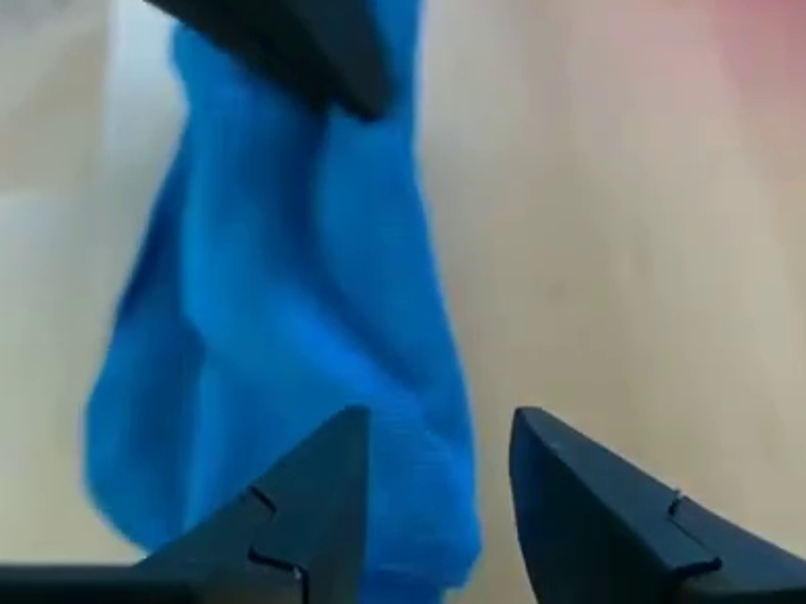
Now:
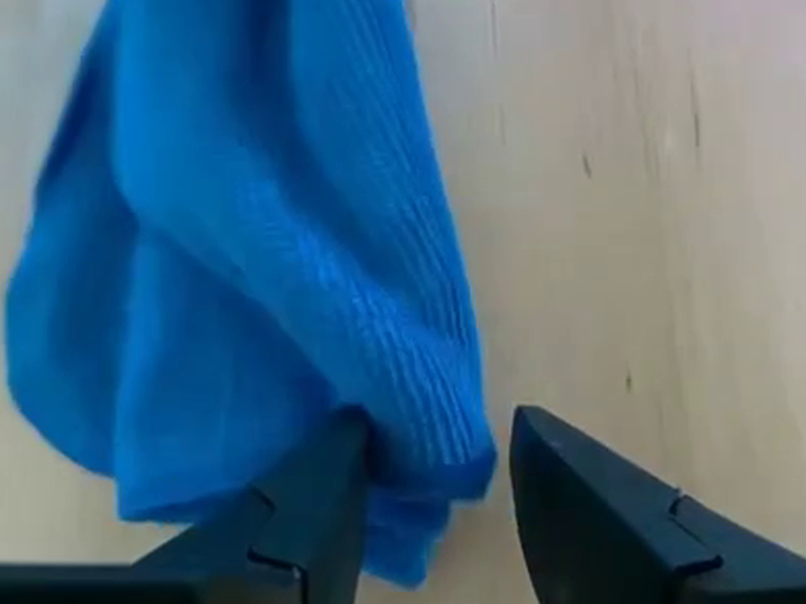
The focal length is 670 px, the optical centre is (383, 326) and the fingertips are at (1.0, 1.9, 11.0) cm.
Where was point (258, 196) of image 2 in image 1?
[301, 319]
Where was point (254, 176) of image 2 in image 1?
[297, 304]
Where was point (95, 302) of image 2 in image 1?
[164, 423]
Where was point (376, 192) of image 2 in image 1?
[395, 317]
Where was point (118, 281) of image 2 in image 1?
[183, 401]
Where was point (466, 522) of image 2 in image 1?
out of view
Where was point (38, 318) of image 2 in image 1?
[115, 426]
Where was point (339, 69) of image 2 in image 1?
[364, 221]
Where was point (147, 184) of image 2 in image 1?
[211, 310]
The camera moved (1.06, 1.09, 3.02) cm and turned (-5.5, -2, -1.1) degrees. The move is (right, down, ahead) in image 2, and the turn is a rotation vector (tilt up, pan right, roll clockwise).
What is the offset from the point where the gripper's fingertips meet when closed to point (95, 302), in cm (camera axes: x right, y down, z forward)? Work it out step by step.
Same point in image 1: (164, 423)
Lens distortion: small
Corrected for the turn = (164, 423) rotated by (5.5, 2, 1.1) degrees = (190, 353)
Parallax in x = 190 - 95 = 95 px
Pixels from centre = 190 - 383 = -193 px
Depth = (focal length · move right - pixels from centre · move ahead) / parallax = (670 · 1.06 - (-193) · 3.02) / 95 = (710.2 - (-582.86)) / 95 = 1293.06 / 95 = 13.6 cm
Right of the camera = (x - centre x) · depth / focal length = (95 - 383) · 13.6 / 670 = -5.8 cm
Down from the camera = (y - centre y) · depth / focal length = (302 - 326) · 13.6 / 670 = -0.5 cm
Offset = (right, down, depth) - fingertips = (-5.8, -0.5, 13.6) - (1.0, 1.9, 11.0) = (-6.8, -2.4, 2.6) cm
Would closing now pinch that exact spot? no
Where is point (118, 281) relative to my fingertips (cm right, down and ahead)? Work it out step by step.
Same point in image 1: (183, 401)
Lens distortion: small
Corrected for the turn = (183, 401) rotated by (5.5, 2, 1.1) degrees = (209, 332)
Parallax in x = 209 - 118 = 91 px
Pixels from centre = 209 - 383 = -174 px
Depth = (focal length · move right - pixels from centre · move ahead) / parallax = (670 · 1.06 - (-174) · 3.02) / 91 = (710.2 - (-525.48)) / 91 = 1235.68 / 91 = 13.6 cm
Right of the camera = (x - centre x) · depth / focal length = (118 - 383) · 13.6 / 670 = -5.4 cm
Down from the camera = (y - centre y) · depth / focal length = (281 - 326) · 13.6 / 670 = -0.9 cm
Offset = (right, down, depth) - fingertips = (-5.4, -0.9, 13.6) - (1.0, 1.9, 11.0) = (-6.4, -2.8, 2.6) cm
Would closing now pinch that exact spot? no
